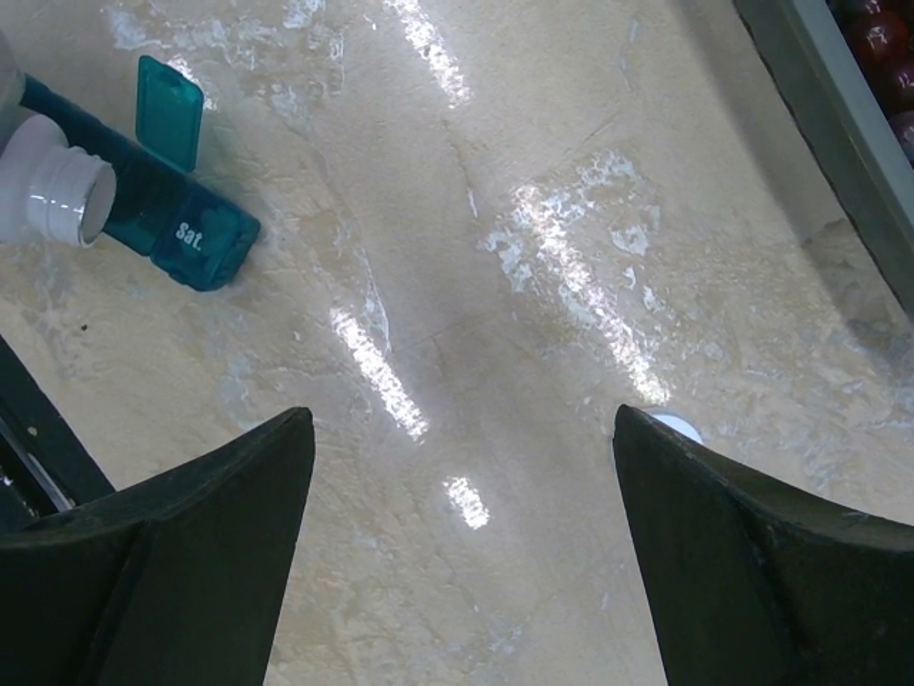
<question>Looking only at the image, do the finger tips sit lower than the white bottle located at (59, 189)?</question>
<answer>yes</answer>
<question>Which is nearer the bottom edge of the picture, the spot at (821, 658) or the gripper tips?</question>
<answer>the spot at (821, 658)</answer>
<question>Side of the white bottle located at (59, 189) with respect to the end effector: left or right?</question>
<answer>left</answer>
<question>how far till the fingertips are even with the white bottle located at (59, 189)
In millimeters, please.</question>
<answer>89 millimeters</answer>
